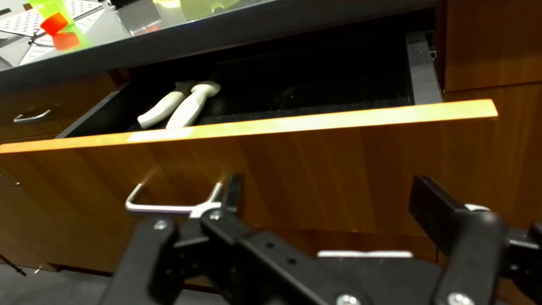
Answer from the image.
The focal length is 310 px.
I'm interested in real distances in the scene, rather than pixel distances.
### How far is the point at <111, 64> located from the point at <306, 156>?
40.7cm

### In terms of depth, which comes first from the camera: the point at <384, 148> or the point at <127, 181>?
the point at <384, 148>

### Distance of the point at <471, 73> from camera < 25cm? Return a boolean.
false

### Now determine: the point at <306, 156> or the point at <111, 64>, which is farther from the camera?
the point at <111, 64>

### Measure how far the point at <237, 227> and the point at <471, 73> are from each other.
38.6cm

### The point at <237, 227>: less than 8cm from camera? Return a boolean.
false

